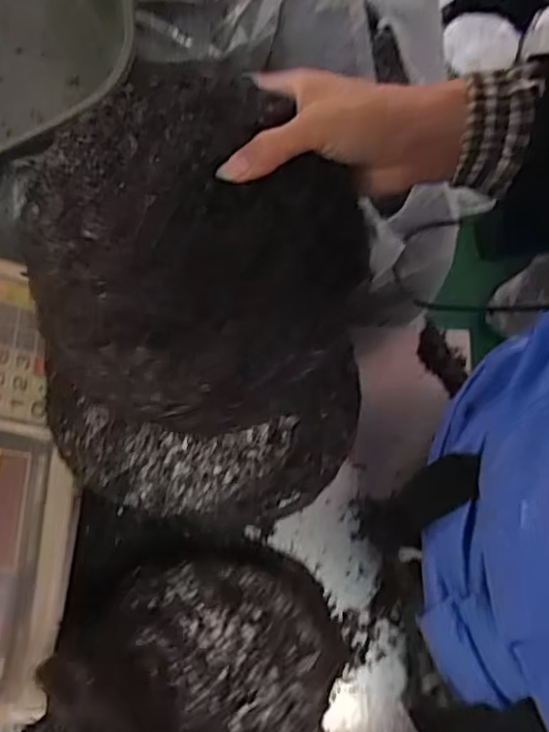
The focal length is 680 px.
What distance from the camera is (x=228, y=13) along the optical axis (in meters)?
0.646

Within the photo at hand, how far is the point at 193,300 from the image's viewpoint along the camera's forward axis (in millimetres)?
392

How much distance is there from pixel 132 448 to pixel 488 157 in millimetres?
288

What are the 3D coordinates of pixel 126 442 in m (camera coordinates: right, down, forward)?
(-0.107, 0.054, 0.468)

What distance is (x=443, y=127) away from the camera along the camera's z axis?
1.284 feet

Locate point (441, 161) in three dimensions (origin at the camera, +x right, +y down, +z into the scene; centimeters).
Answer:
(9.2, -11.6, 40.6)

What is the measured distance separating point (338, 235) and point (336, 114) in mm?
66

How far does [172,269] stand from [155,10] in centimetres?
39.6

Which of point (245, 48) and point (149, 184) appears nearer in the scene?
point (149, 184)

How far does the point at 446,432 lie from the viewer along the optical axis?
1.715 feet

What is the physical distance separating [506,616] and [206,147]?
293 mm

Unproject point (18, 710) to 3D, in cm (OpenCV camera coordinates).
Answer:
(-17.3, 23.2, 43.1)

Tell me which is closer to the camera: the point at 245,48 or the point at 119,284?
the point at 119,284

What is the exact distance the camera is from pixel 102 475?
465 millimetres

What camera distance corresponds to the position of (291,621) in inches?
22.10

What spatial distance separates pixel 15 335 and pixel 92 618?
231mm

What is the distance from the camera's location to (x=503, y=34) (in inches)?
62.51

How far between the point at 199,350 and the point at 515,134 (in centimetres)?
20.9

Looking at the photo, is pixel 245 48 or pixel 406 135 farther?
pixel 245 48

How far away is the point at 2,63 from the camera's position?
1.992 feet

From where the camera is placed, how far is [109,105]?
394mm
